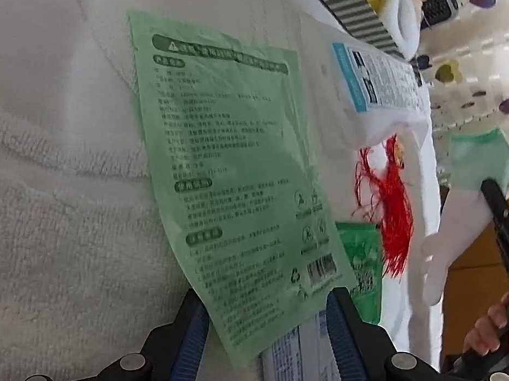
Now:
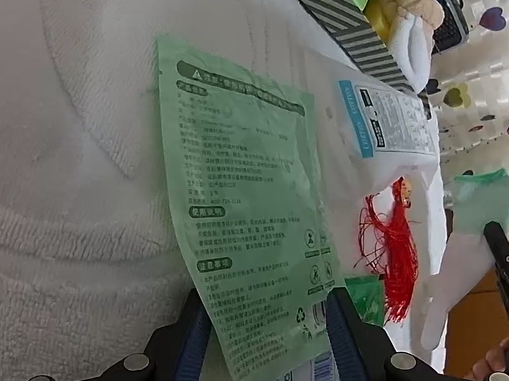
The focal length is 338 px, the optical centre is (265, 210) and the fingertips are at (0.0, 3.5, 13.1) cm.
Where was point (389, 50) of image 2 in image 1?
[380, 18]
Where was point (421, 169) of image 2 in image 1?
[413, 128]
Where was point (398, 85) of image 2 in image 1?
[389, 51]
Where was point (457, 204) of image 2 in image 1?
[454, 163]
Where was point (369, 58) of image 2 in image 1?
[360, 26]
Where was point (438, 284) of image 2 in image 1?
[435, 243]
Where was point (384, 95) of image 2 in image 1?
[375, 57]
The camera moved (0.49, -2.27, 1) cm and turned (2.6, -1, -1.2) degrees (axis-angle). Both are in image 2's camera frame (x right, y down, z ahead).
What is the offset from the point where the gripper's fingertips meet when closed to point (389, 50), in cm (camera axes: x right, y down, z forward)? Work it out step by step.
Match in image 1: (380, 18)
Lens distortion: too large to triangulate
Depth: about 27.3 cm
Right of the camera: about 11.5 cm
Down from the camera: about -14.9 cm
Offset = (right, down, depth) - fingertips = (11.5, -14.9, 27.3) - (0.0, 3.5, 13.1) = (11.5, -18.4, 14.2) cm
Would the fingertips close on that exact spot? no
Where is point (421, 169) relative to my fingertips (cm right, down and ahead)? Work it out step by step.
Match in image 1: (413, 128)
Lens distortion: too large to triangulate
Depth: about 27.1 cm
Right of the camera: about 13.6 cm
Down from the camera: about -3.6 cm
Offset = (right, down, depth) - fingertips = (13.6, -3.6, 27.1) - (0.0, 3.5, 13.1) = (13.6, -7.1, 14.0) cm
Would the fingertips close on that exact spot? no
